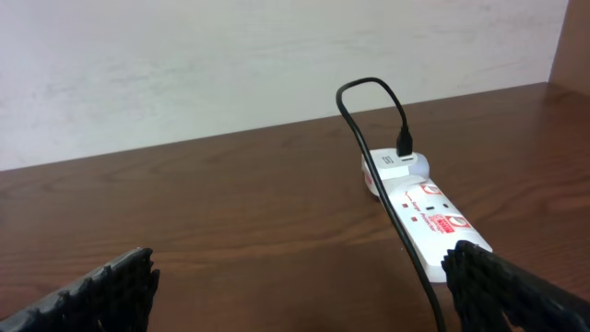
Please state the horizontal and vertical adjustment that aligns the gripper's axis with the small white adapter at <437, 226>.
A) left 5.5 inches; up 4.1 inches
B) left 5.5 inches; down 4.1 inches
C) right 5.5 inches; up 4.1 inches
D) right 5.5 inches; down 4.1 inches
D
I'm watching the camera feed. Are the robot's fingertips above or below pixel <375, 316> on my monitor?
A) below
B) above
B
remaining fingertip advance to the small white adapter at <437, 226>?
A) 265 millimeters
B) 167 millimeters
B
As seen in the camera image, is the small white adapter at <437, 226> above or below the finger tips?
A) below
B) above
B
